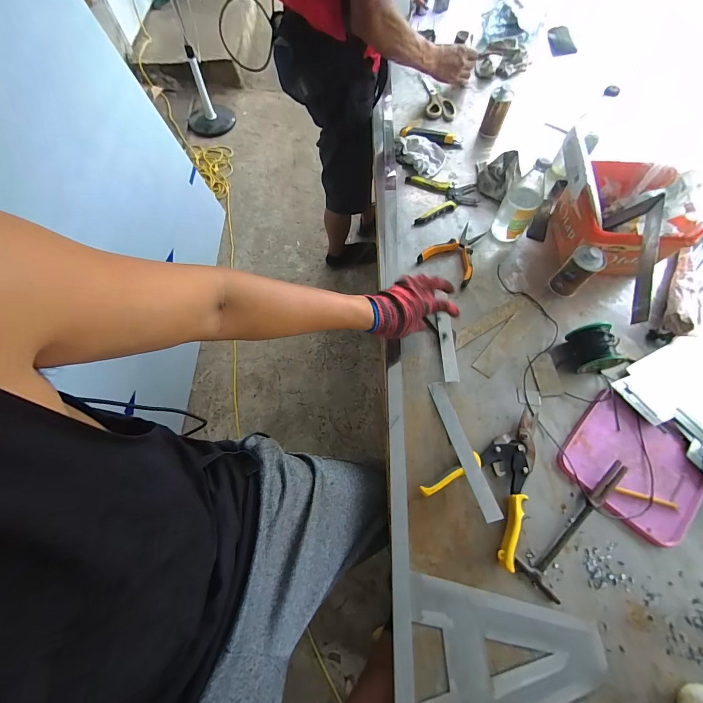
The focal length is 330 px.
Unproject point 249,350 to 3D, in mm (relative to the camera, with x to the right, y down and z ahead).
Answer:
(-442, -3, 1449)

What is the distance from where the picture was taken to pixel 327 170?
1.075 m

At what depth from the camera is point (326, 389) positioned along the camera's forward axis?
54.58 inches

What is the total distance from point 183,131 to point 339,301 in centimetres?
215.8

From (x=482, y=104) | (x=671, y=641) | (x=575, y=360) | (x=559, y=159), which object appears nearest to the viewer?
(x=671, y=641)

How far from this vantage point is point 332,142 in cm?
98.1

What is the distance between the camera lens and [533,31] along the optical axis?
1016 mm

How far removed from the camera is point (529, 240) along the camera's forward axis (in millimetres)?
724

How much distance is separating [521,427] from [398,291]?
0.986ft

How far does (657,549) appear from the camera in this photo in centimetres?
48.9

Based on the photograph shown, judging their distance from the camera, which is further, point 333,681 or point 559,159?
point 333,681

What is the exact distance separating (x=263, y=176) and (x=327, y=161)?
980mm

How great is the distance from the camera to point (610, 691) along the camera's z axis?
1.392 ft

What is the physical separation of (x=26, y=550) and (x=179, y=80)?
8.989 feet

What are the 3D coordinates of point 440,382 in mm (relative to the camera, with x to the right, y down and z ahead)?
(161, 56, 601)

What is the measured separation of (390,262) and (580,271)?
0.353m

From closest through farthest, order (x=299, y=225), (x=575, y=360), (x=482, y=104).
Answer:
1. (x=575, y=360)
2. (x=482, y=104)
3. (x=299, y=225)

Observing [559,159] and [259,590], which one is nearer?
[259,590]

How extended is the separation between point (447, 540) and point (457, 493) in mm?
68

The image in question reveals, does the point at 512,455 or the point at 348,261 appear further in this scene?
the point at 348,261

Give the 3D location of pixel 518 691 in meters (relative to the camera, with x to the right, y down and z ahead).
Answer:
(0.212, 0.431, 0.424)

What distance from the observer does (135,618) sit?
0.282m

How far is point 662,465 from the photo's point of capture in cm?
52.9
